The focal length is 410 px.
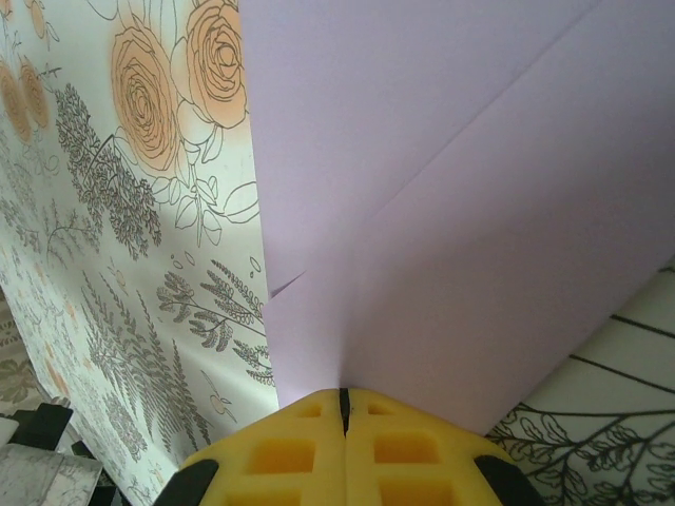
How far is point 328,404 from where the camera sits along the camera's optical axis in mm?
81

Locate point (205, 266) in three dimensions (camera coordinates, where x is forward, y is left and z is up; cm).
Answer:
(12.2, 4.0, -0.4)

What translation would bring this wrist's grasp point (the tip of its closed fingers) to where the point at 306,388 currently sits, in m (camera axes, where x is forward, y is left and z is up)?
(0.009, 0.010, 0.002)

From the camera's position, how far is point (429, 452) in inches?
2.77

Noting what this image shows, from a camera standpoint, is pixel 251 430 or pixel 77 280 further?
pixel 77 280

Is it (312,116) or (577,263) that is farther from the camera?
(312,116)

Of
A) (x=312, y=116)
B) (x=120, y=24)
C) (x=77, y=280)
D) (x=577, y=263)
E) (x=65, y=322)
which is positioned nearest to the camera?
(x=577, y=263)

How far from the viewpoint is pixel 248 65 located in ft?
0.27

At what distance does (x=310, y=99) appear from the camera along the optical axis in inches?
2.93

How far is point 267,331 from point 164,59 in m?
0.07

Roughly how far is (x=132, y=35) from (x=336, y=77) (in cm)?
7.4

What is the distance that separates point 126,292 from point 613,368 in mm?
181

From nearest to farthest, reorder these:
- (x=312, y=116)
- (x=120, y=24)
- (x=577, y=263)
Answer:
1. (x=577, y=263)
2. (x=312, y=116)
3. (x=120, y=24)

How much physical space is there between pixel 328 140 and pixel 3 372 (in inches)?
27.60

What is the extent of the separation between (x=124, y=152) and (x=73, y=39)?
4.1 centimetres

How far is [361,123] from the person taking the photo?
69 mm

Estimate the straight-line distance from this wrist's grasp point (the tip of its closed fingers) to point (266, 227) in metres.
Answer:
0.04

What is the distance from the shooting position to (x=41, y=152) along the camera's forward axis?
0.663 ft

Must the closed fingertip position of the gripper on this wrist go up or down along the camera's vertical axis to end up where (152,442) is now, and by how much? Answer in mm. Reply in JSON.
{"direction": "down", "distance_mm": 73}

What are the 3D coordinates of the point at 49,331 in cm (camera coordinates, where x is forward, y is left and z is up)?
(35.7, 25.5, -6.9)

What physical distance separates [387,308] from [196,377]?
10.7 centimetres

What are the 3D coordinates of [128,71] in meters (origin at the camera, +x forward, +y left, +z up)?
(0.117, 0.061, 0.052)

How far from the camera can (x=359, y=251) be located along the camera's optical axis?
0.08 m

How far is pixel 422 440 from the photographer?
0.232ft

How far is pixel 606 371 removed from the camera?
2.15 inches

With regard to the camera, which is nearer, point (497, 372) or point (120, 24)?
point (497, 372)

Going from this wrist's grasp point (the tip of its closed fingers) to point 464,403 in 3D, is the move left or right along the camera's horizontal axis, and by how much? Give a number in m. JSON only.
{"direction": "right", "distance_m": 0.020}
